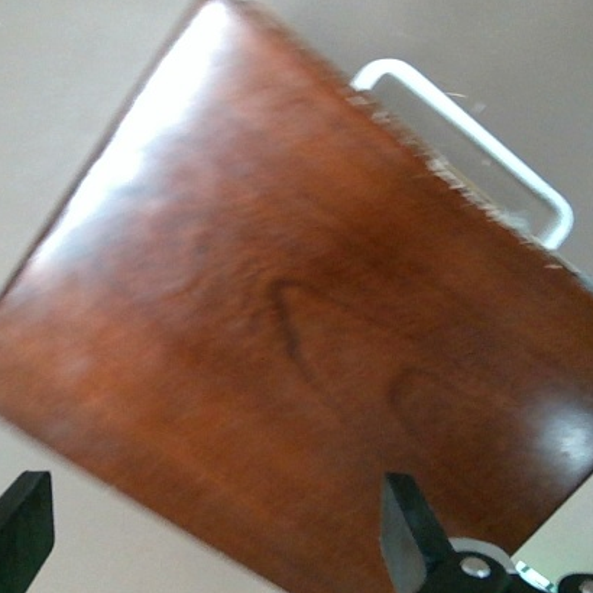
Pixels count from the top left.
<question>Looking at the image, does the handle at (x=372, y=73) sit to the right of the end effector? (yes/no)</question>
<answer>Yes.</answer>
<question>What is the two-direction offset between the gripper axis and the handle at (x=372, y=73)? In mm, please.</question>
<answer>110 millimeters right and 205 millimeters up.</answer>
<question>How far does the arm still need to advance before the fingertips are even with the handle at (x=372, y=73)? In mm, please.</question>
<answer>328 millimeters.</answer>
